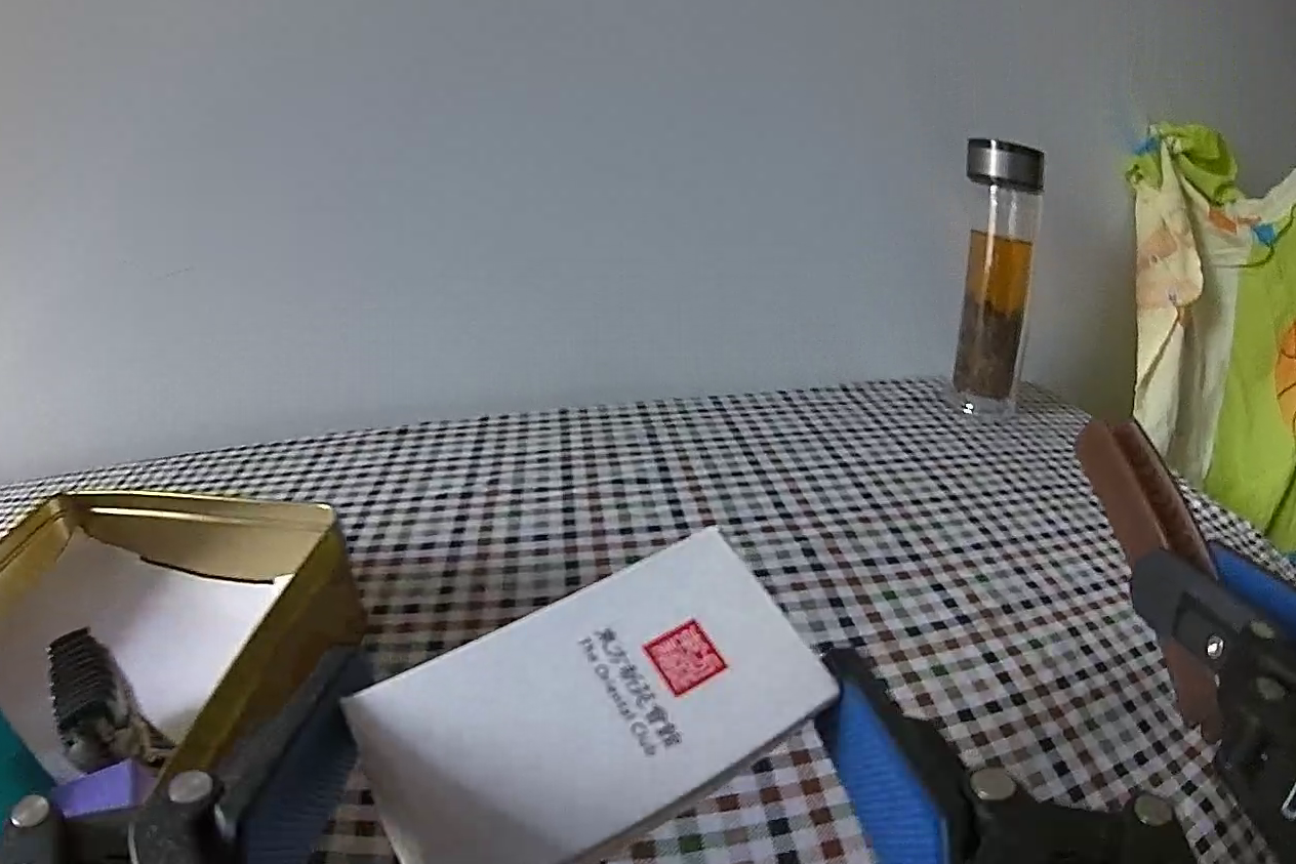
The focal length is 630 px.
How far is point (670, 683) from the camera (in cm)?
9.7
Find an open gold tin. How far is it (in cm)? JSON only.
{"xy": [199, 520], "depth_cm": 24.3}
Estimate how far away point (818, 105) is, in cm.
36.1
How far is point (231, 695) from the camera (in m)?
0.147
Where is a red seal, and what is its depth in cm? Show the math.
Location: (686, 658)
Endpoints: (669, 630), (701, 683)
Apparent size = √((701 - 669)² + (683 - 630)²) = 62 px
Real size ≈ 1.0 cm
Distance from the camera = focal length × real size / apparent size = 630 × 1.0 / 62 = 10.2 cm
